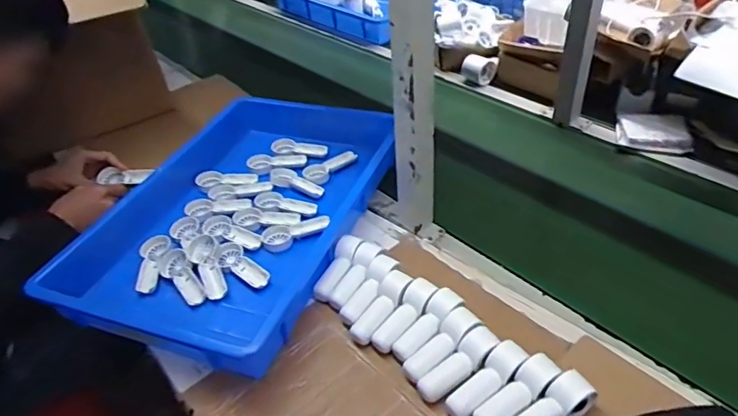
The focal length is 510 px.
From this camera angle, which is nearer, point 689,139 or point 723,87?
point 723,87

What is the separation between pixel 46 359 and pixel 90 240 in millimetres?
356

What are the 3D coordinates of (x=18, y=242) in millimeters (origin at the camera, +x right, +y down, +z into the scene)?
(-569, 56, 830)

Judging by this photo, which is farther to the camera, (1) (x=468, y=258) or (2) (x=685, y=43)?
(2) (x=685, y=43)

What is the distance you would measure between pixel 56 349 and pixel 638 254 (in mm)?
1084

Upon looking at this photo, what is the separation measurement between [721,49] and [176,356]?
0.945 meters

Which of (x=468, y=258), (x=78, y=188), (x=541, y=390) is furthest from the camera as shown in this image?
(x=78, y=188)

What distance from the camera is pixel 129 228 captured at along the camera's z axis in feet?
2.680

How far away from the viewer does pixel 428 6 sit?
613mm

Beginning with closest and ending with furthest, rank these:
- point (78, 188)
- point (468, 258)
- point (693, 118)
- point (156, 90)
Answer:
point (468, 258)
point (78, 188)
point (693, 118)
point (156, 90)

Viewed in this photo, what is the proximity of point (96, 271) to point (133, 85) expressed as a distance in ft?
1.547

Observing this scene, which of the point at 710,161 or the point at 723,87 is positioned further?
the point at 710,161

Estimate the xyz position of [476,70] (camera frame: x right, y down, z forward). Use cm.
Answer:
(24.7, -31.5, 117.1)

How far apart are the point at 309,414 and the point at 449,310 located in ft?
0.681

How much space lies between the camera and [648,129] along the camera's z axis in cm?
95.8

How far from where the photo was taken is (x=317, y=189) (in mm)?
906

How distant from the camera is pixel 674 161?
91.8 cm

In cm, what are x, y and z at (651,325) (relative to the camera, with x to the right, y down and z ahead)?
(50.0, 20.9, 90.6)

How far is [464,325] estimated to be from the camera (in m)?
0.618

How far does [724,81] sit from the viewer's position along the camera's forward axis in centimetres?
79.9

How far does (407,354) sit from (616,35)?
2.637 feet

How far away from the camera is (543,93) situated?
1167 millimetres

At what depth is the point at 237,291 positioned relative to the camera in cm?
75.4
